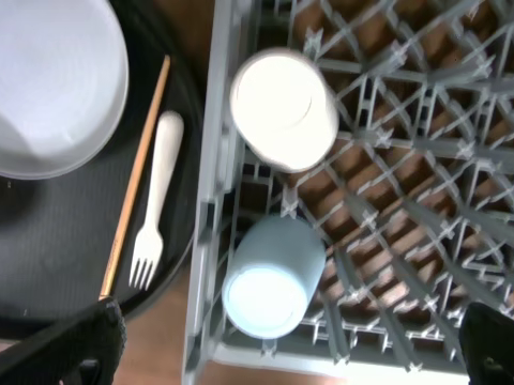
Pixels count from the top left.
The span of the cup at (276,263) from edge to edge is 5.9 cm.
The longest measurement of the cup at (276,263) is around 9.7 cm.
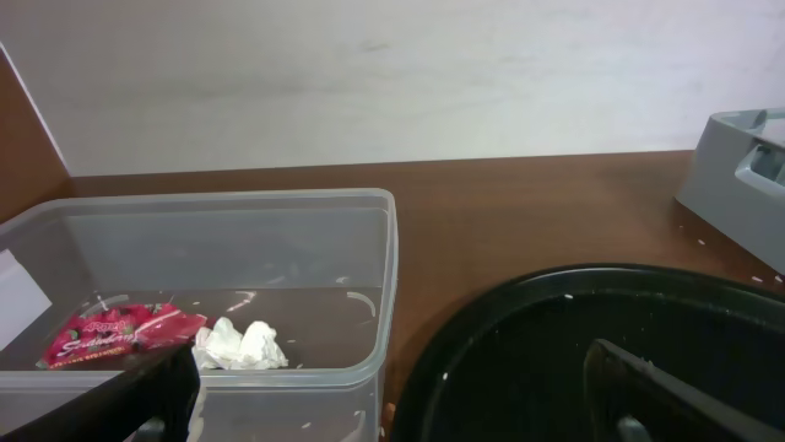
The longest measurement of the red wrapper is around 11.6 cm.
